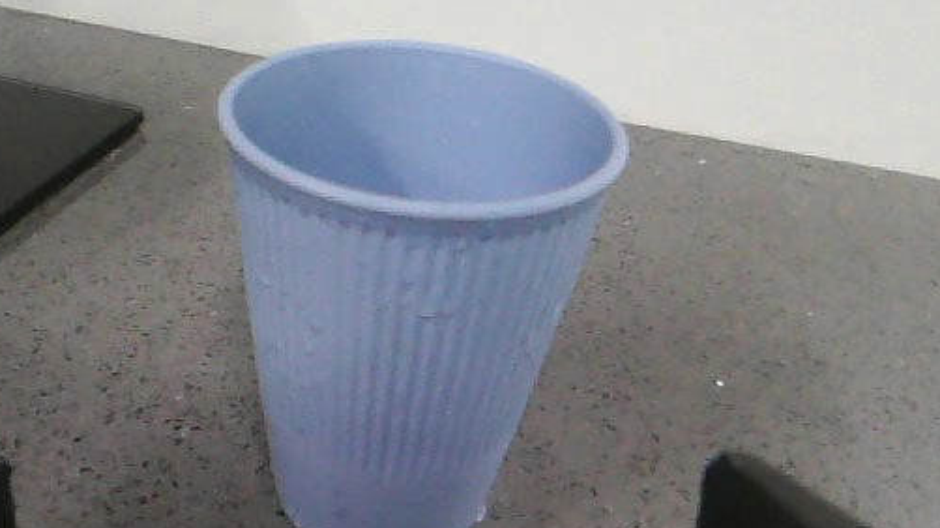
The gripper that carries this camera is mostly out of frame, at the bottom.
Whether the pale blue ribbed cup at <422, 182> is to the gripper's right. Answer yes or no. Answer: yes
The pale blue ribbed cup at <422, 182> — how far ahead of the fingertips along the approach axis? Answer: Something like 11.8 cm.
